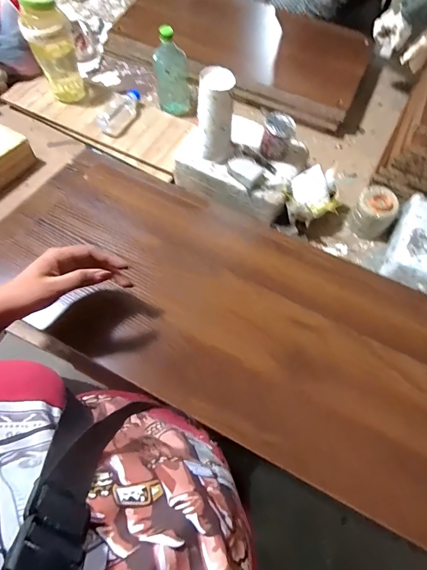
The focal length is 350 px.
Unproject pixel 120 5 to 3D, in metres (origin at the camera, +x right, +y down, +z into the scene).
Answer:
(-0.344, -1.038, 1.306)

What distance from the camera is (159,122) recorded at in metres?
0.94

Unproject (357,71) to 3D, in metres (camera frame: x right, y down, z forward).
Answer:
(0.412, -0.610, 1.000)

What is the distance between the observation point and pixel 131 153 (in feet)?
2.97

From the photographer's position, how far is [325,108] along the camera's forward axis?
3.091 feet

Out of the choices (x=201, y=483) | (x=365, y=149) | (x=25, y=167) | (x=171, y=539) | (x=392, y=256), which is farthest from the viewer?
(x=365, y=149)

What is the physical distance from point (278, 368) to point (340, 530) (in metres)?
1.16

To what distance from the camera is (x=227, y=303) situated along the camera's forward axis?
539 millimetres

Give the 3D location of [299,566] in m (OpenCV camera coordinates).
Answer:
(0.302, 0.983, 1.239)

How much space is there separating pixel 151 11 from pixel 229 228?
2.867 ft

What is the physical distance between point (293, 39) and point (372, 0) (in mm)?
310

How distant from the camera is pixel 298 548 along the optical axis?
1.27m

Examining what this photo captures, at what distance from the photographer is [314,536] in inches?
50.41

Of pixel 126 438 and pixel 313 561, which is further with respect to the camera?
pixel 313 561

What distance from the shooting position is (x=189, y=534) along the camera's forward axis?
22.9 centimetres

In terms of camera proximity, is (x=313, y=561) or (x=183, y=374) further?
(x=313, y=561)

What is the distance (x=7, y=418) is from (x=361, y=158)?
1038 mm

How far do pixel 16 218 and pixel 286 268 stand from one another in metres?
0.46

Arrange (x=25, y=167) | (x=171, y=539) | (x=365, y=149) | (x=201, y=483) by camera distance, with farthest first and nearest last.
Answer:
(x=365, y=149) > (x=25, y=167) > (x=201, y=483) > (x=171, y=539)

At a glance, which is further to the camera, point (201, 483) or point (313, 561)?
point (313, 561)

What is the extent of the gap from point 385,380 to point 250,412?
0.20 meters

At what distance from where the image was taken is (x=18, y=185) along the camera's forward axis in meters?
0.86

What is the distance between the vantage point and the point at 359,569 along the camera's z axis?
118.2cm
